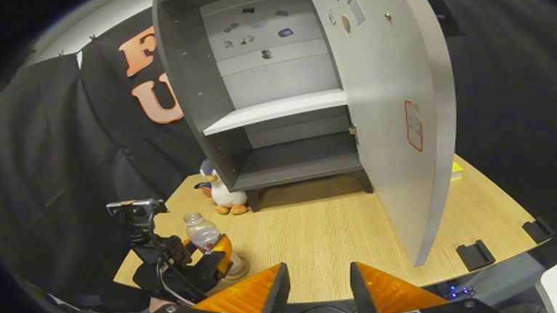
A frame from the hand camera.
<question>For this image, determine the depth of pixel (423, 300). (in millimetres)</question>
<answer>76 millimetres</answer>
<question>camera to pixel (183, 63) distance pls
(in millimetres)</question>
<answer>558 millimetres</answer>
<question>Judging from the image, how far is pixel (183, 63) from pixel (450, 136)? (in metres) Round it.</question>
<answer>0.64 metres</answer>
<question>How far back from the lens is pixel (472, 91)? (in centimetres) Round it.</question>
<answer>74 centimetres</answer>
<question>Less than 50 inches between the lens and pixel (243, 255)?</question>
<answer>yes</answer>
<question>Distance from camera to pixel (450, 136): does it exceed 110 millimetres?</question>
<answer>yes</answer>
